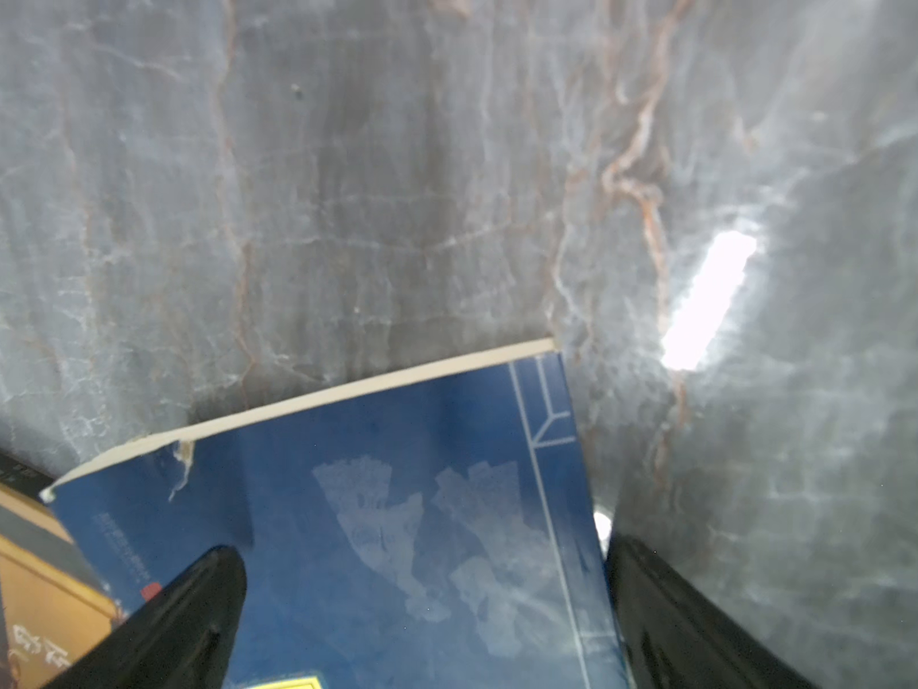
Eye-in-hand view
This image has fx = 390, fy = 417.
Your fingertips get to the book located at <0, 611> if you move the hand 18.3 centimeters to the left, 8.5 centimeters down and 4.0 centimeters forward.
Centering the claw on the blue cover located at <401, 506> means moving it 0.5 centimeters to the left and 1.2 centimeters up.
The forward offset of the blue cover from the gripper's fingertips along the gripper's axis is 0.5 centimeters.
